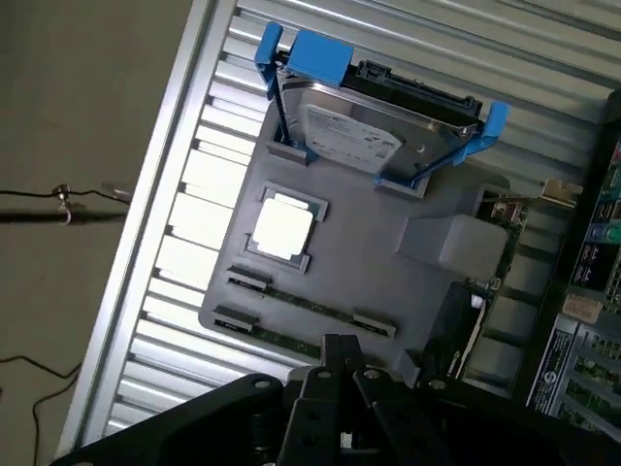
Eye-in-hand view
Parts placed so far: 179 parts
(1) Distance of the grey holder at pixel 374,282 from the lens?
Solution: Close to 32.7 centimeters.
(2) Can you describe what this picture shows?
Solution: A black robot gripper is above a grey tray of computer parts, including a drive in a blue-handled frame, on a ridged metal surface with an open electronics case at the right.
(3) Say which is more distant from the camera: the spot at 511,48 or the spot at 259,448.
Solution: It would be the spot at 511,48.
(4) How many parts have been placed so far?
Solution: So far, 179 parts have been placed.
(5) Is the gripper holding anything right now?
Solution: Nothing, as far as I can see
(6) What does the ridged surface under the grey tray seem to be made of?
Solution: It seems to be made of metal, probably aluminium.
